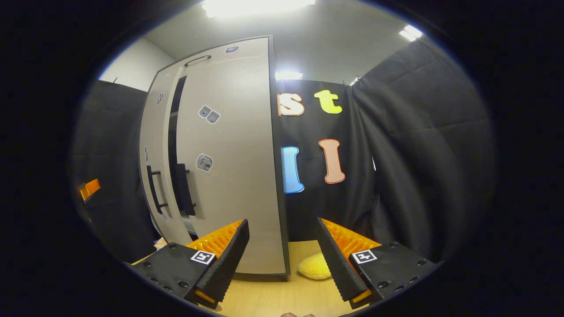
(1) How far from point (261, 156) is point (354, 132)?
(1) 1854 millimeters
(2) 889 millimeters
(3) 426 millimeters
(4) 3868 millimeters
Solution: (2) 889 millimeters
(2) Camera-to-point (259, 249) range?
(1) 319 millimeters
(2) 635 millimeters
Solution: (1) 319 millimeters
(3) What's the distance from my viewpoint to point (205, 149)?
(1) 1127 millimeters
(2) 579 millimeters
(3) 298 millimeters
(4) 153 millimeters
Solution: (3) 298 millimeters
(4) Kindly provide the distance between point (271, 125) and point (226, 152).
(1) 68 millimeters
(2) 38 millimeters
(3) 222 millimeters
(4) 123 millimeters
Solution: (4) 123 millimeters
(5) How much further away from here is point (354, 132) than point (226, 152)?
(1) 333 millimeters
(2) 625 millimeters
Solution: (2) 625 millimeters
